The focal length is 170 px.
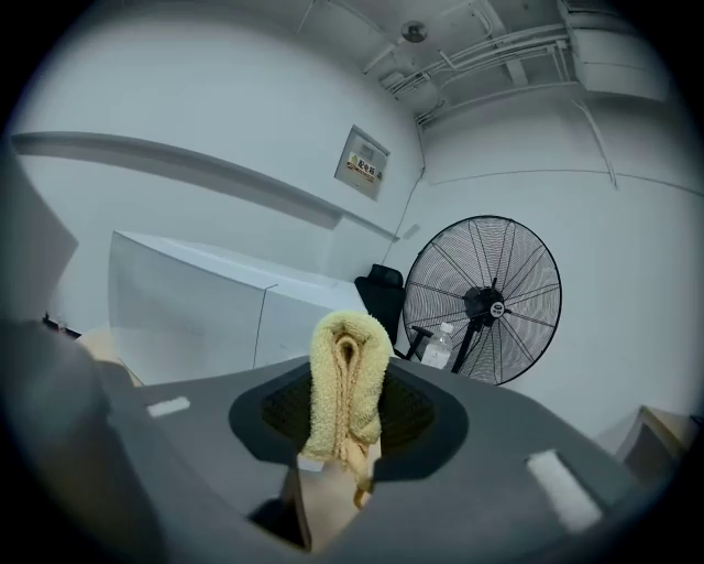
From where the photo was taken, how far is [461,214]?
121.3 centimetres

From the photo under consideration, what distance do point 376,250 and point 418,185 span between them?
856 mm

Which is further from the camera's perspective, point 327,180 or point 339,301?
point 327,180

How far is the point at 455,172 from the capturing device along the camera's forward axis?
1.272 m

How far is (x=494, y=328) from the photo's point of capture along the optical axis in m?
0.592

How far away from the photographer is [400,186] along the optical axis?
149.4 centimetres

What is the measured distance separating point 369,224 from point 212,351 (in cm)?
140.1

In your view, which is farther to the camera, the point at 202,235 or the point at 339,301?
the point at 202,235

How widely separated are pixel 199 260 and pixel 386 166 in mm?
1667

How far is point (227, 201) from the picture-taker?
2.889 ft

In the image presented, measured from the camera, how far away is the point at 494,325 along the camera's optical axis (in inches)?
23.34

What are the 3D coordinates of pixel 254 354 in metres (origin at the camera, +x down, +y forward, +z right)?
(0.071, 0.129, -0.089)

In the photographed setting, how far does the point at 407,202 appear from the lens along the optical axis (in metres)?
1.569

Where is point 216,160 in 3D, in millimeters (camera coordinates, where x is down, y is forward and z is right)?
(-685, 698, -811)

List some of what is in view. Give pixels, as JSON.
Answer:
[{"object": "cloth", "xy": [349, 369]}]

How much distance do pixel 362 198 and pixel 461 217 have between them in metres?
0.848

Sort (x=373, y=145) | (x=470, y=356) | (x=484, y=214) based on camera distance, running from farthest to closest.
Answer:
1. (x=373, y=145)
2. (x=484, y=214)
3. (x=470, y=356)

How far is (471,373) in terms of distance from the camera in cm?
63.5
